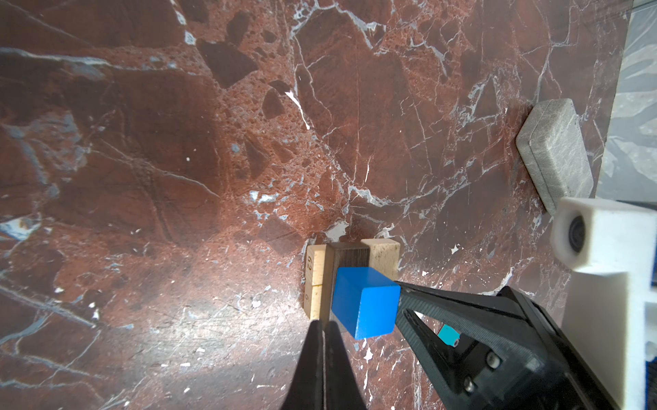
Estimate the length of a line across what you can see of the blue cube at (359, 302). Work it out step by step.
Actual size ≈ 4.1 cm
Endpoints: (333, 298), (397, 308)
Size in the image = √((397 - 333)² + (308 - 298)²) = 65 px
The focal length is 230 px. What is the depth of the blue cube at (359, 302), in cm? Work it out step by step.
Distance from the camera = focal length × actual size / size in the image = 230 × 4.1 / 65 = 14.5 cm
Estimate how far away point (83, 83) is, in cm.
11.2
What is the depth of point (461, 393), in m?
0.134
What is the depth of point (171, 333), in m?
0.144
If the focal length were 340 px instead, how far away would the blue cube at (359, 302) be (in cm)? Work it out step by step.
Distance from the camera = focal length × actual size / size in the image = 340 × 4.1 / 65 = 21.4 cm
